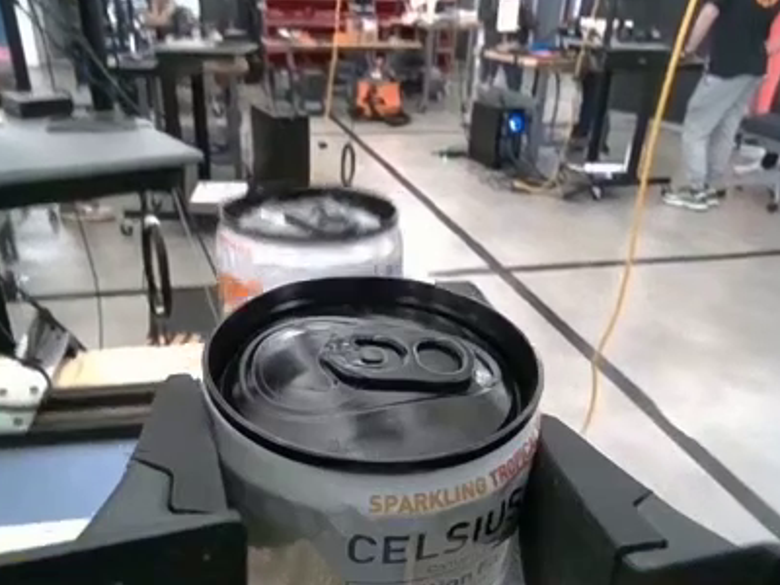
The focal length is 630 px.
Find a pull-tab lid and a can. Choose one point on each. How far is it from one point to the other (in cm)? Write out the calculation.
Pull-tab lid: pixel (383, 377), depth ≈ 9.5 cm
Can: pixel (316, 231), depth ≈ 17.9 cm
Difference across the image ≈ 3.9 cm
Depth difference = 17.9 - 9.5 = 8.4 cm
Straight-line distance = √(difference across the image² + depth difference²) = √(3.9² + 8.4²) = 9.3 cm
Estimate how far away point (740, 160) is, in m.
4.522
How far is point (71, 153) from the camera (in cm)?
102.6
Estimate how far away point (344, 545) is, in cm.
8.4
